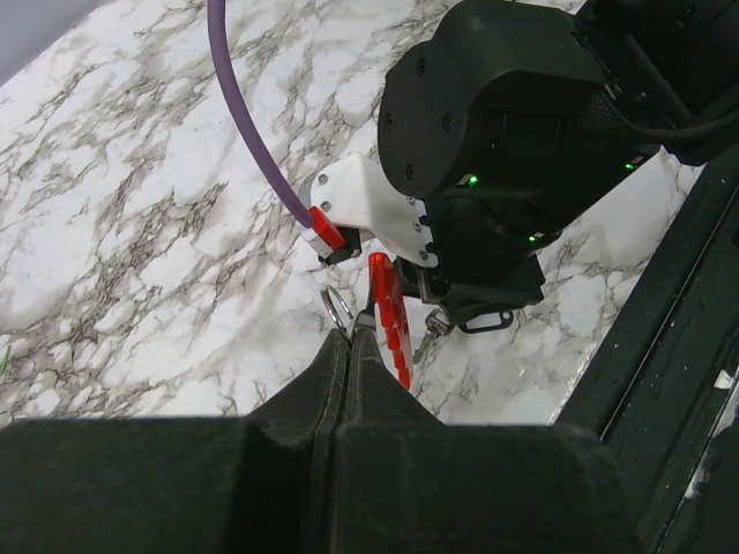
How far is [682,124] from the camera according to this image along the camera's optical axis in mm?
166

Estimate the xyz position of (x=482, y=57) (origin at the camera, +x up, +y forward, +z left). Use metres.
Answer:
(0.072, 0.143, -0.035)

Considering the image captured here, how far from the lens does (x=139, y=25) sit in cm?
55.3

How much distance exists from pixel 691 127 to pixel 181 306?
0.40 meters

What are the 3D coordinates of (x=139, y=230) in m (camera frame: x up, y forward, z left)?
(0.052, 0.449, 0.233)

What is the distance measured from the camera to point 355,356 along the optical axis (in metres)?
0.12

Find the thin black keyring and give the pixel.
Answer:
[485,322]

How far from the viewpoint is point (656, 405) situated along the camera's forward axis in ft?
1.17

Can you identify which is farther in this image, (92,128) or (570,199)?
(92,128)

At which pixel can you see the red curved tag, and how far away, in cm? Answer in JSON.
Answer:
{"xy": [390, 317], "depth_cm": 21.2}

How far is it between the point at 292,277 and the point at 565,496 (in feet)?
1.30

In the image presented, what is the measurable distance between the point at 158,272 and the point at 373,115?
0.880 ft

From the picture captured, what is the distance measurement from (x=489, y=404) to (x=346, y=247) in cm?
20.0

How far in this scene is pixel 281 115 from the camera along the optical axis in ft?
1.59

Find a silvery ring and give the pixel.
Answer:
(331, 309)

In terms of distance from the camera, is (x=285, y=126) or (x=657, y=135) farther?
(x=285, y=126)

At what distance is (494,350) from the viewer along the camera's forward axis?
1.246 feet

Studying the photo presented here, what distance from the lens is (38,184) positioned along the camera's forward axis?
48.0 centimetres

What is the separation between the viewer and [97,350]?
0.41 meters

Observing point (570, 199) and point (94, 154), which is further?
point (94, 154)
